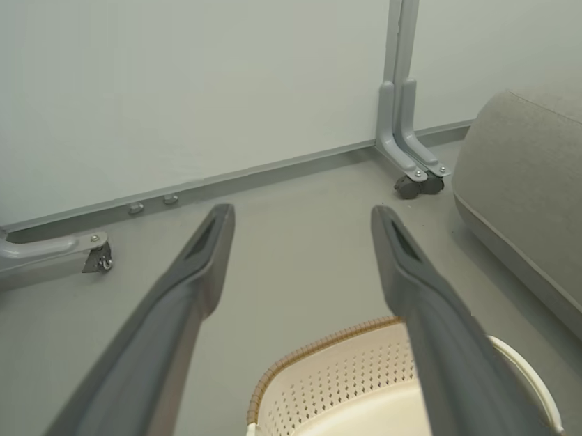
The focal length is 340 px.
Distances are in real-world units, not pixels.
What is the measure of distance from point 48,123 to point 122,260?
0.32 m

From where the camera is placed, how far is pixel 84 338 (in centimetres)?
62.3

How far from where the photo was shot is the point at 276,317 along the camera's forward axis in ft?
2.07

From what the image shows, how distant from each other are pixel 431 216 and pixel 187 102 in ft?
2.00

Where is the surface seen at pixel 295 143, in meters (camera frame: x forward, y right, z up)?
(0.862, 0.013, 0.191)

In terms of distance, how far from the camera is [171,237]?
2.635 ft

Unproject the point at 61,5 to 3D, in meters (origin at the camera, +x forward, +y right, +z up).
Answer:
(0.542, -0.387, 0.359)

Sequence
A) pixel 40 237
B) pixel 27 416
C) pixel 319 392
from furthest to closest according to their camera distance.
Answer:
pixel 40 237
pixel 27 416
pixel 319 392

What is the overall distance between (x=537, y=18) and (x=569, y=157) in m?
0.68

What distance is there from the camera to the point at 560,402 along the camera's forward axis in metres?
0.49

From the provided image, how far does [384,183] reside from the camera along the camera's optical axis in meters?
0.90

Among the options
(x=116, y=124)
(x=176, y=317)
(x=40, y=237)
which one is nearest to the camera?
(x=176, y=317)

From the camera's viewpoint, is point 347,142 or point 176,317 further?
point 347,142

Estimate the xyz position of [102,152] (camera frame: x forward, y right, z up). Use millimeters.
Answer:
(718, -401, 141)

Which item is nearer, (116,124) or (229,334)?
(229,334)

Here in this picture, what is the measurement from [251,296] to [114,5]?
582 mm

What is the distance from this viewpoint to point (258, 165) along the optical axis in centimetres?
86.6

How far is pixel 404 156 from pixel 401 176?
58 millimetres

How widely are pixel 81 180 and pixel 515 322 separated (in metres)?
0.90

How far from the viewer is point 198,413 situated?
1.707 feet

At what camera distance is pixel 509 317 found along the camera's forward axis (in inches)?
23.39

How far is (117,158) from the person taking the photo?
73.6 centimetres

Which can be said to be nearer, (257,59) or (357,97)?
(257,59)
